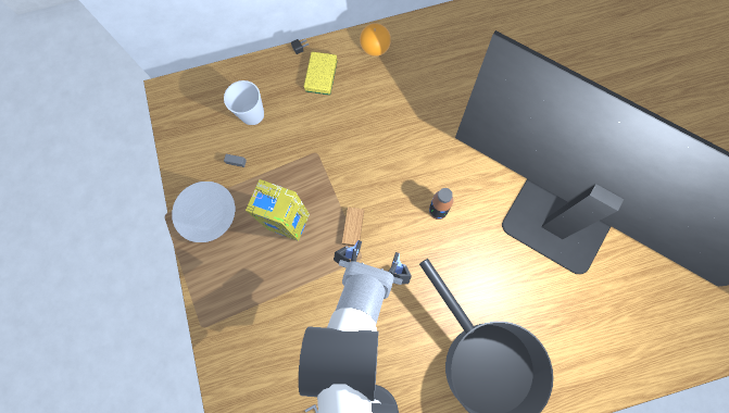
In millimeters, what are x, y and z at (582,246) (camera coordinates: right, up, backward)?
(504, -91, -1085)

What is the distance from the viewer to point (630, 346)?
3.393ft

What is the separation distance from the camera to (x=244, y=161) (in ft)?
3.843

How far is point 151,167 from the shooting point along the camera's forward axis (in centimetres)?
194.6

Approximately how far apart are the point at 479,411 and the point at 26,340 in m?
1.691

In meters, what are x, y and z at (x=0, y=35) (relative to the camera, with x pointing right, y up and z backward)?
(-1.594, 0.750, -2.132)

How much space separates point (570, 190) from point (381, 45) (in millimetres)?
580

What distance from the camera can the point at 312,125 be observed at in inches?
47.18

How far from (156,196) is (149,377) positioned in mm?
686

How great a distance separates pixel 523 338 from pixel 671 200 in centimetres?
42.3

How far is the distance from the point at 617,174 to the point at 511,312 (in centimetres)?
41.6

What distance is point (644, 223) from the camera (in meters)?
0.868

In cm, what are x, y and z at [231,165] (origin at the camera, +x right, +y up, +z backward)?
(-32.6, 10.0, -117.9)

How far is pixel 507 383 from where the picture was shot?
102.2cm

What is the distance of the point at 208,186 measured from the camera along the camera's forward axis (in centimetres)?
115.1

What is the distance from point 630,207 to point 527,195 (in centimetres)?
29.1

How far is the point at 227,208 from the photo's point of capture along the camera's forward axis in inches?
44.91

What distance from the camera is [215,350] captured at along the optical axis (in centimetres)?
106.9
